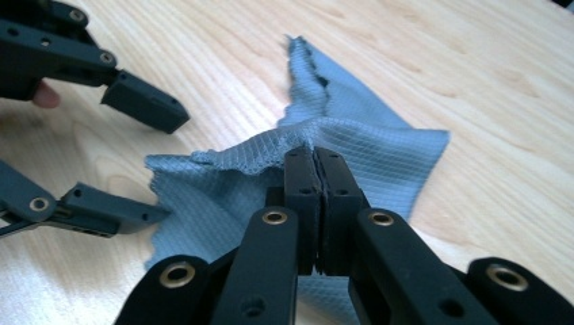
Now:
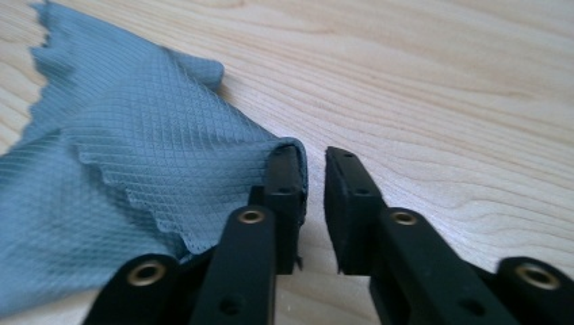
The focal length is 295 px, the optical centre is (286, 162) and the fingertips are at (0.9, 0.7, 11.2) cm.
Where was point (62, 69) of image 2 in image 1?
[310, 98]
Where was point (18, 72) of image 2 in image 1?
[263, 84]
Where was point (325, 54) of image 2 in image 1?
[528, 170]
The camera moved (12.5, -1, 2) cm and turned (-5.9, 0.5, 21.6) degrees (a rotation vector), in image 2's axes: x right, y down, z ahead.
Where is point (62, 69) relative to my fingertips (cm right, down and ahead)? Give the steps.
Same point in image 1: (310, 98)
Lens distortion: small
With the camera's turn undone = (310, 98) rotated by (5.9, -0.5, -21.6) degrees = (276, 62)
Parallax in x = 276 − 62 = 214 px
Pixels from centre = 276 − 286 = -10 px
Depth = (focal length × move right − pixels from centre × move ahead) ÷ parallax = (295 × 12.5 − (-10) × 2) ÷ 214 = (3687.5 − (-20)) ÷ 214 = 3707.5 ÷ 214 = 17.3 cm
Right of the camera ≈ -13.3 cm
Down from the camera ≈ -5.5 cm
Offset = (right, down, depth) − fingertips = (-13.3, -5.5, 17.3) − (0.9, 0.7, 11.2) = (-14.2, -6.2, 6.1) cm
If I closed now, would that point be between the fingertips? no
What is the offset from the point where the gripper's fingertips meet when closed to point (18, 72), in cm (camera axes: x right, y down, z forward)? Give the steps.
Same point in image 1: (263, 84)
Lens distortion: small
With the camera's turn undone = (263, 84) rotated by (5.9, -0.5, -21.6) degrees = (226, 66)
Parallax in x = 226 − 18 = 208 px
Pixels from centre = 226 − 286 = -60 px
Depth = (focal length × move right − pixels from centre × move ahead) ÷ parallax = (295 × 12.5 − (-60) × 2) ÷ 208 = (3687.5 − (-120)) ÷ 208 = 3807.5 ÷ 208 = 18.3 cm
Right of the camera ≈ -16.8 cm
Down from the camera ≈ -5.6 cm
Offset = (right, down, depth) − fingertips = (-16.8, -5.6, 18.3) − (0.9, 0.7, 11.2) = (-17.7, -6.3, 7.1) cm
If I closed now, would that point be between the fingertips? no
